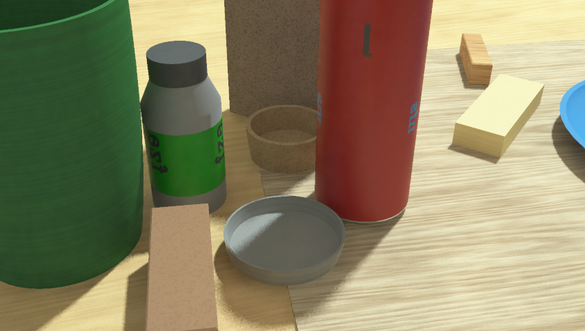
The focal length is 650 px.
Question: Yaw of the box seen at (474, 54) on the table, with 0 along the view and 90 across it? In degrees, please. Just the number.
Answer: 5

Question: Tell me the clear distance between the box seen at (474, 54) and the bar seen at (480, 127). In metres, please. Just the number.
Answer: 0.012

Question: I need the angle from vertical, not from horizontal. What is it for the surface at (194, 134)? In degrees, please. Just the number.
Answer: 1

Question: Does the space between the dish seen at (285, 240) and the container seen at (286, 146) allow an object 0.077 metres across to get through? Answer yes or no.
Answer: no

